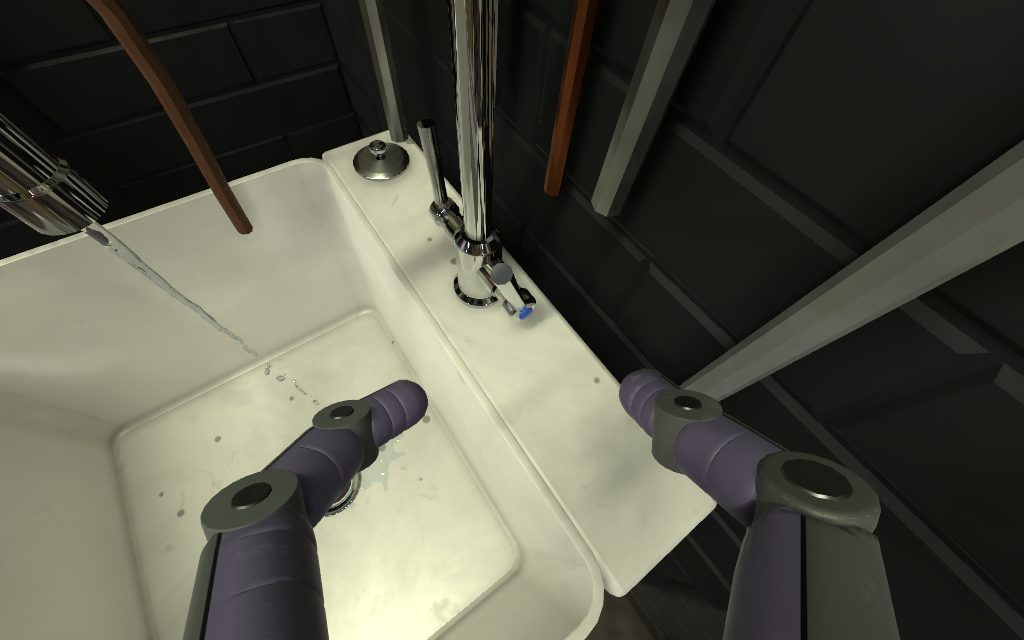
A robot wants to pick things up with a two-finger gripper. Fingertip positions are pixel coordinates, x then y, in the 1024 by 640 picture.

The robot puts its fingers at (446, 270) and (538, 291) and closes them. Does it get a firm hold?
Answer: Yes

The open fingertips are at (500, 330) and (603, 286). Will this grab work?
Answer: No

